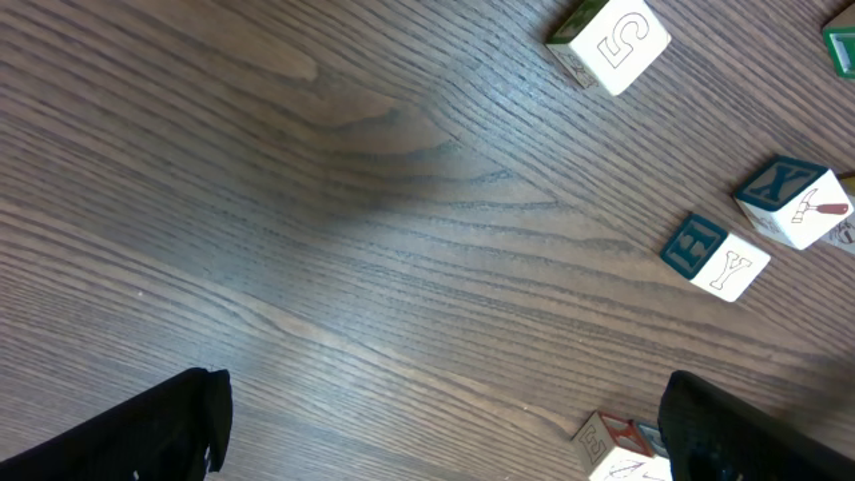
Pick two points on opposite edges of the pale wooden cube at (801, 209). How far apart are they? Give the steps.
Real size ≈ 4.3 cm
Endpoints: (767, 164), (821, 235)
Apparent size = √((821 - 767)² + (235 - 164)²) = 89 px
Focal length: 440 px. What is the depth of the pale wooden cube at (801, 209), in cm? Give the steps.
Distance = focal length × real size / apparent size = 440 × 4.3 / 89 = 21.3 cm
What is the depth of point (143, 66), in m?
0.18
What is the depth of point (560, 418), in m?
0.29
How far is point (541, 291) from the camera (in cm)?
24.5
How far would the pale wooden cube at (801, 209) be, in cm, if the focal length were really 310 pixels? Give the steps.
Distance = focal length × real size / apparent size = 310 × 4.3 / 89 = 15.0 cm
